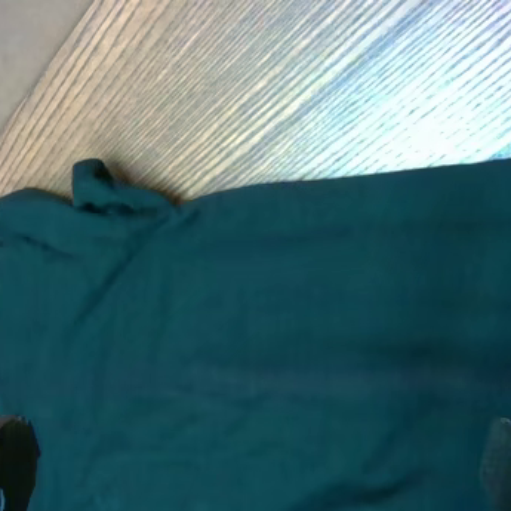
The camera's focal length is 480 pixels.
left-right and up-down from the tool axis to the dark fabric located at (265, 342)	3 millimeters to the right, then 102 millimeters down
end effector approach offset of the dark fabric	188 millimeters
